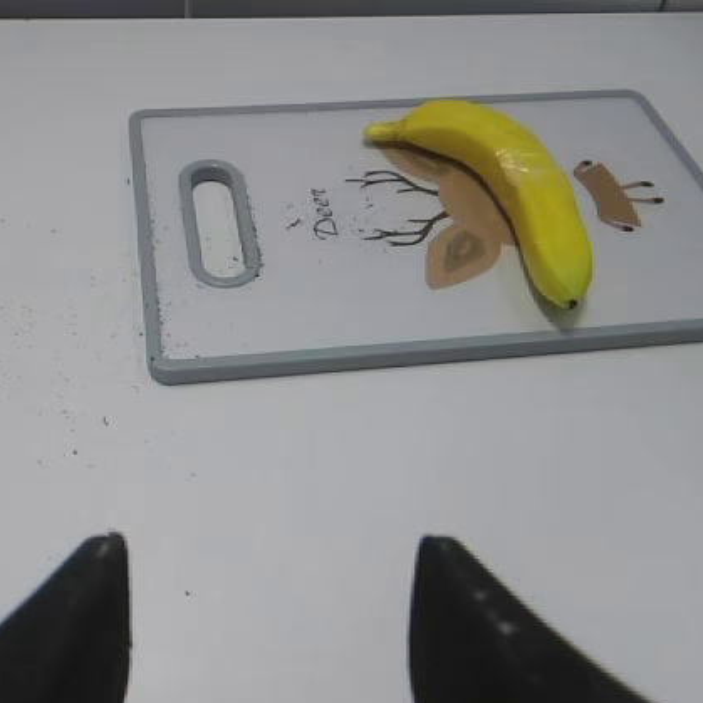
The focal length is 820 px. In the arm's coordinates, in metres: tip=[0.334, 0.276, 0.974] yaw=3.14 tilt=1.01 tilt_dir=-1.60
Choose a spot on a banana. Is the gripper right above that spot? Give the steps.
Banana: pixel (477, 135)
Going straight down, the gripper lands: below the image
Error right in the image ~ 0.134 m
Error up in the image ~ 0.369 m
Image right, in the arm's axes = (cos(yaw), sin(yaw)) = (cos(3.14), sin(3.14)) = (-1.000, 0.002)
Image up, in the arm's axes = (-sin(yaw), cos(yaw)) = (-0.002, -1.000)
Move = error right * image right + error up * image up = 0.134 * (-1.000, 0.002) + 0.369 * (-0.002, -1.000) = (-0.135, -0.369) m
Goal = tip + move = (0.334, 0.276) + (-0.135, -0.369) = (0.199, -0.093) m
Length of the move = sqrt((-0.135)**2 + (-0.369)**2) = 0.393 m
Lined up (within 0.02 m)? 0.393 >= 0.02, so no
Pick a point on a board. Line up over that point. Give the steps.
Board: pixel (376, 259)
Going straight down, the gripper lands: below the image
Error right in the image ~ 0.074 m
Error up in the image ~ 0.293 m
Image right, in the arm's axes = (cos(yaw), sin(yaw)) = (cos(3.14), sin(3.14)) = (-1.000, 0.002)
Image up, in the arm's axes = (-sin(yaw), cos(yaw)) = (-0.002, -1.000)
Move = error right * image right + error up * image up = 0.074 * (-1.000, 0.002) + 0.293 * (-0.002, -1.000) = (-0.075, -0.293) m
Goal = tip + move = (0.334, 0.276) + (-0.075, -0.293) = (0.259, -0.017) m
Length of the move = sqrt((-0.075)**2 + (-0.293)**2) = 0.302 m
Lined up before moving (within 0.02 m)? 0.302 >= 0.02, so no
